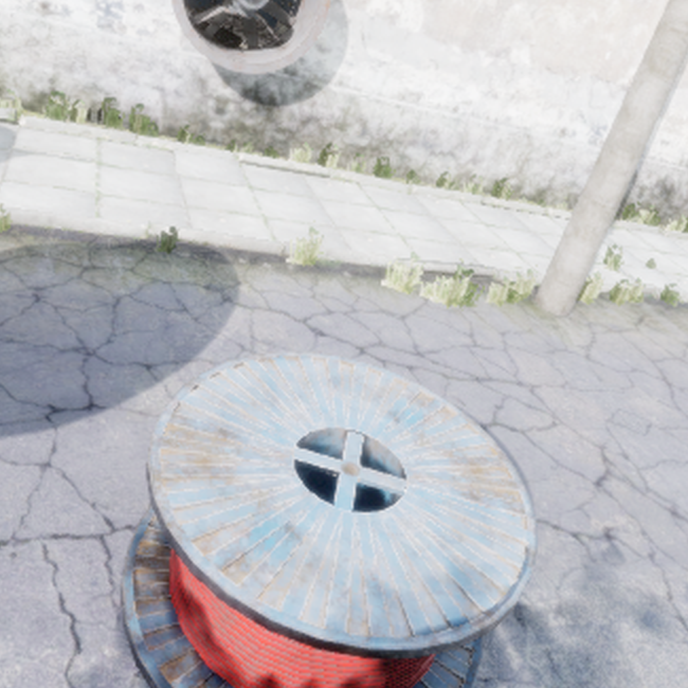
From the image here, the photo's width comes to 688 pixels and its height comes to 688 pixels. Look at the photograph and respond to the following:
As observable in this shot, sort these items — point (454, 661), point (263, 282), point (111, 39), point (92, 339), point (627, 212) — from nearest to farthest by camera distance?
point (454, 661)
point (92, 339)
point (263, 282)
point (111, 39)
point (627, 212)

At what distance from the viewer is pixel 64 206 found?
287 inches

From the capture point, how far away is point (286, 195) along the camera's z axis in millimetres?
9574

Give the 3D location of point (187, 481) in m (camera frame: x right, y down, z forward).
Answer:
(-0.74, 0.62, 3.39)

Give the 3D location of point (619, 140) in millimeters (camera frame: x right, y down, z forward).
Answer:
(3220, -2390, 7501)

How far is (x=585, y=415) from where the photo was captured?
667cm

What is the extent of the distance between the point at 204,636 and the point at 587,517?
3.16m

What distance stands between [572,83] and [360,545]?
11.1 meters

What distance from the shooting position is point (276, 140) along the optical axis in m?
10.9

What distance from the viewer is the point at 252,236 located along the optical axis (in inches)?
318

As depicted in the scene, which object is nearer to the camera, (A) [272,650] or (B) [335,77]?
(A) [272,650]

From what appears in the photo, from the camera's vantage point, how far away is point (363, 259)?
323 inches

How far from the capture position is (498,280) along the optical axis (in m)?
9.01

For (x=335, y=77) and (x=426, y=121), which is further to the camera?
(x=426, y=121)

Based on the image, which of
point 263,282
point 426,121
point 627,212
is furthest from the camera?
point 627,212

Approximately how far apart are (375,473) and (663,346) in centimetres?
633

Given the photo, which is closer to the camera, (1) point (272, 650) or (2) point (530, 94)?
(1) point (272, 650)

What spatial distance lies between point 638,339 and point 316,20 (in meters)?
6.31

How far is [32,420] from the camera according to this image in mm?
4692

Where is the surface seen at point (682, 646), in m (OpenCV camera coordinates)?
(2.19, 1.90, 4.57)

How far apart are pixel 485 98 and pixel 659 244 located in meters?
4.65

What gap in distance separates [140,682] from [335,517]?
118 cm

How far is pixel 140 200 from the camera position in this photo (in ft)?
26.5
